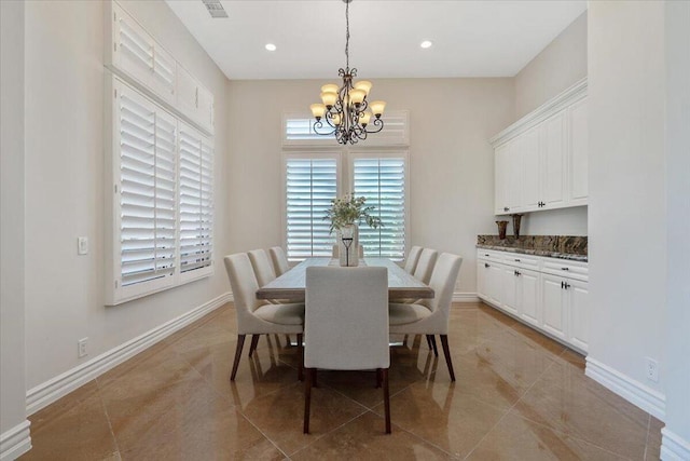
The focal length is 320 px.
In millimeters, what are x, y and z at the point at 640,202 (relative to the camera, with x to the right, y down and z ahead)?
(1972, -187, 2133)

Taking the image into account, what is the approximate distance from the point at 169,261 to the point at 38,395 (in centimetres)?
157

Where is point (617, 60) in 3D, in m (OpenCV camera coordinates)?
(1.99, -1.24, 2.34)

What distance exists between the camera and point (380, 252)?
505cm

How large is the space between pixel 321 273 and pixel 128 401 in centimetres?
168

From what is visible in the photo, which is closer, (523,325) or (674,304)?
(674,304)

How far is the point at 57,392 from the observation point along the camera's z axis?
7.16 feet

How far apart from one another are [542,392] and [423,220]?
10.3ft

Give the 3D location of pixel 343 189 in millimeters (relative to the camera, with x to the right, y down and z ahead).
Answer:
(-26, -655, 5117)

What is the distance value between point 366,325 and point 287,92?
14.7 feet

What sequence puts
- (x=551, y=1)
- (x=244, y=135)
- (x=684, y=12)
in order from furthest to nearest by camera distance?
(x=244, y=135)
(x=551, y=1)
(x=684, y=12)

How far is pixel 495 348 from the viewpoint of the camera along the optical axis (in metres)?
3.19

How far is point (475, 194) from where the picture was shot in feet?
16.8

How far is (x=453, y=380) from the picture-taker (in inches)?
97.2

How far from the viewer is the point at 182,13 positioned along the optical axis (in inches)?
143

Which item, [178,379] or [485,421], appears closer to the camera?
[485,421]

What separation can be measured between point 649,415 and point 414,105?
14.8ft

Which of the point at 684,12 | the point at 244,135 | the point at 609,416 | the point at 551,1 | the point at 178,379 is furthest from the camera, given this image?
the point at 244,135

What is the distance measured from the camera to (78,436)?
1812 millimetres

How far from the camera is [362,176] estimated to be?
5.05 m

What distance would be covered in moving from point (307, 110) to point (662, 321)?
188 inches

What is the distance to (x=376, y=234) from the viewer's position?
505 cm

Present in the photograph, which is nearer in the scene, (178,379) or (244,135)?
(178,379)
